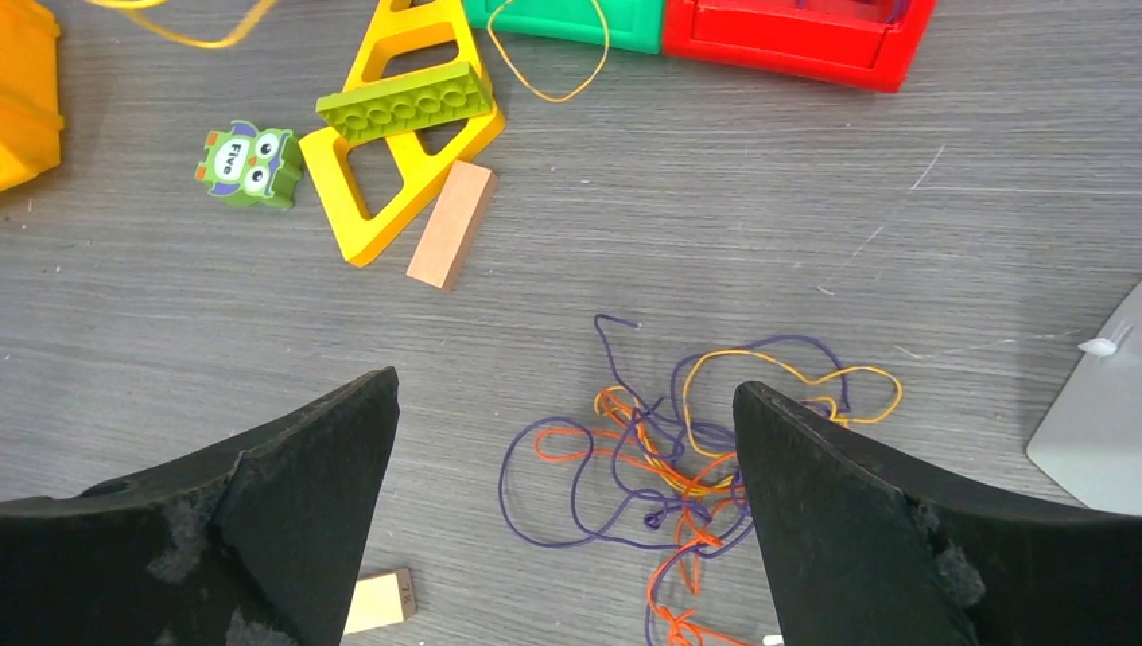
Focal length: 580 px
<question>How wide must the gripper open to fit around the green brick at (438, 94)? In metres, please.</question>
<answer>about 0.033 m</answer>
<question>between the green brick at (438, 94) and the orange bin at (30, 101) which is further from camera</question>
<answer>the orange bin</answer>
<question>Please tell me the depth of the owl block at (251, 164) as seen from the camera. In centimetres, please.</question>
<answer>about 37.6 cm</answer>
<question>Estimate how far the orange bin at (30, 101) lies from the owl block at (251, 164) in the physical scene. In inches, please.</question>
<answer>about 8.0 in</answer>
